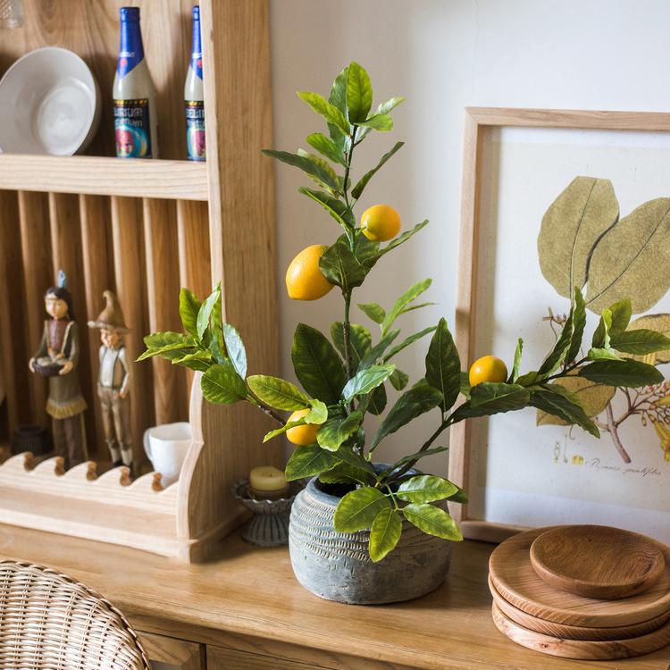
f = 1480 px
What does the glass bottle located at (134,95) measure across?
6 cm
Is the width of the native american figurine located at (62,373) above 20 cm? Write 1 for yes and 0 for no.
0
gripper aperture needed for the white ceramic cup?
7 cm
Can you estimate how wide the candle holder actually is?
11 cm
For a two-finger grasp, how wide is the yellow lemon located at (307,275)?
6 cm
